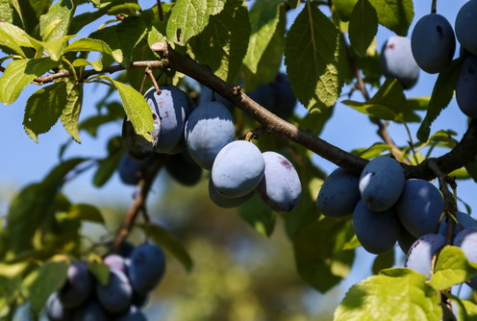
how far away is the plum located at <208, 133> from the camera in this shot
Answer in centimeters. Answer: 65.3 cm
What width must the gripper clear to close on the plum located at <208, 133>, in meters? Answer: 0.031 m
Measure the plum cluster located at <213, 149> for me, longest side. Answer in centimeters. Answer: 11.1 cm
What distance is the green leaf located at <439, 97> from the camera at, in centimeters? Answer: 69.4 cm
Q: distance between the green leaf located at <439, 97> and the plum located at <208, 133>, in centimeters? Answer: 15.8 cm
